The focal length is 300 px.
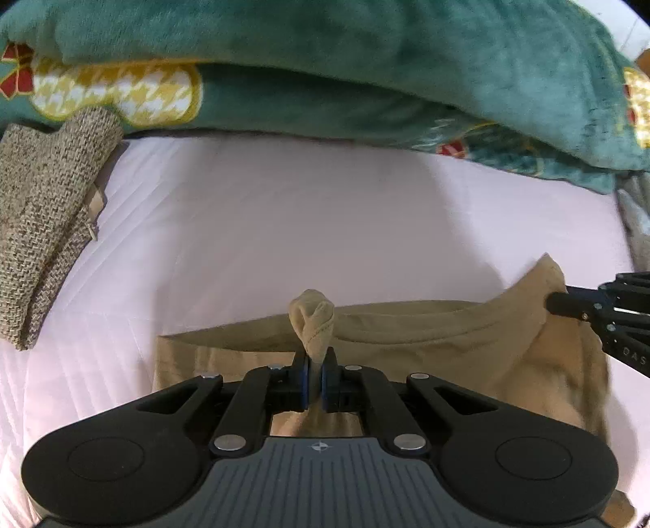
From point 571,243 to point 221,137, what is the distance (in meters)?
0.45

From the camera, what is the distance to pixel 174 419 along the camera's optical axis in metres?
0.07

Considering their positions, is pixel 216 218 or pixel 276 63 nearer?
pixel 276 63

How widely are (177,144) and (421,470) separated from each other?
319 mm

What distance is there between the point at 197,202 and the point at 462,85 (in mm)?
250

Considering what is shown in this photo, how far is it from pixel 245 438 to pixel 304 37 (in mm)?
228

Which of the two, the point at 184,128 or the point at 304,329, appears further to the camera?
the point at 184,128

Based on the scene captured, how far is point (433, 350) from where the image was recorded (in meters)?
0.20

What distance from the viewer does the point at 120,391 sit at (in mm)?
174

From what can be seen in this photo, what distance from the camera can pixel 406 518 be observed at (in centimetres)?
3.9

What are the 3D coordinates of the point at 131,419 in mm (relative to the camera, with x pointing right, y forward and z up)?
(-49, 62, -35)

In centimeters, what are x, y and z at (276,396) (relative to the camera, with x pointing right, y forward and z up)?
(-1.4, 9.3, -3.7)

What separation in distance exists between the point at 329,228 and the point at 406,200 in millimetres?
87

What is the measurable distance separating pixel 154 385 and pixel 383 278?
189mm

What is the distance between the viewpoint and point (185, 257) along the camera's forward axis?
22.2cm

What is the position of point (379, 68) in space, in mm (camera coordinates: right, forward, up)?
(44, 186, 161)

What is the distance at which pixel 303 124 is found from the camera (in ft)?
0.84

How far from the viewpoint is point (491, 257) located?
0.892 ft

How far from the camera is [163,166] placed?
0.25 m

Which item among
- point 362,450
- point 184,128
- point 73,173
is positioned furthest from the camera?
point 184,128

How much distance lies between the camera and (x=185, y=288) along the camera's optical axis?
0.696 feet

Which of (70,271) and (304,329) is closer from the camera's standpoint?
(304,329)

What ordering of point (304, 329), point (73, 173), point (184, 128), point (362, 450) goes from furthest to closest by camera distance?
1. point (184, 128)
2. point (73, 173)
3. point (304, 329)
4. point (362, 450)
